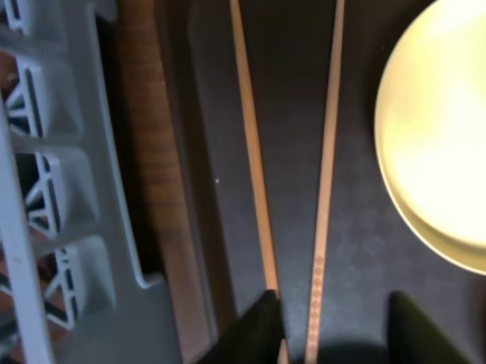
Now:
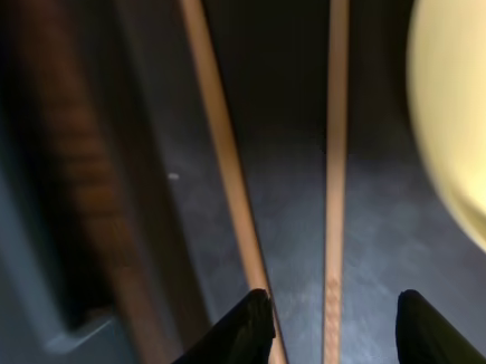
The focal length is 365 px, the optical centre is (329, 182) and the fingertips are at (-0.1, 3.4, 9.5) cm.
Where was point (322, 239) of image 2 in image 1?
[314, 227]
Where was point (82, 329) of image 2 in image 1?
[148, 278]
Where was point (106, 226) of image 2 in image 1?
[166, 214]
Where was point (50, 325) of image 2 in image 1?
[136, 269]
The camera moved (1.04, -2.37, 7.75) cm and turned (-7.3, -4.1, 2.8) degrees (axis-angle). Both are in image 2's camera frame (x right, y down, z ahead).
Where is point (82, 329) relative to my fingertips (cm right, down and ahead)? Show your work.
In image 1: (148, 278)
Lens distortion: small
Corrected for the turn = (148, 278) rotated by (7.3, 4.1, -2.8) degrees = (187, 235)
Shift in x = 187 - 82 = 105 px
Pixels from centre = 187 - 329 = -142 px
Depth = (focal length * move right - pixels from centre * move ahead) / shift = (365 * 1.04 - (-142) * 7.75) / 105 = (379.6 - (-1100.5)) / 105 = 1480.1 / 105 = 14.1 cm
Right of the camera: about -9.7 cm
Down from the camera: about 5.8 cm
Offset = (right, down, depth) - fingertips = (-9.7, 5.8, 14.1) - (-0.1, 3.4, 9.5) = (-9.6, 2.4, 4.6) cm
Would closing now pinch that exact spot? no
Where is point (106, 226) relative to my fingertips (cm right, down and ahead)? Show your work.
In image 1: (166, 214)
Lens distortion: small
Corrected for the turn = (166, 214) rotated by (7.3, 4.1, -2.8) degrees = (198, 174)
Shift in x = 198 - 106 = 92 px
Pixels from centre = 198 - 329 = -131 px
Depth = (focal length * move right - pixels from centre * move ahead) / shift = (365 * 1.04 - (-131) * 7.75) / 92 = (379.6 - (-1015.25)) / 92 = 1394.85 / 92 = 15.2 cm
Right of the camera = (x - centre x) * depth / focal length = (106 - 329) * 15.2 / 365 = -9.3 cm
Down from the camera = (y - centre y) * depth / focal length = (226 - 182) * 15.2 / 365 = 1.8 cm
Offset = (right, down, depth) - fingertips = (-9.3, 1.8, 15.2) - (-0.1, 3.4, 9.5) = (-9.2, -1.6, 5.7) cm
Would closing now pinch that exact spot? no
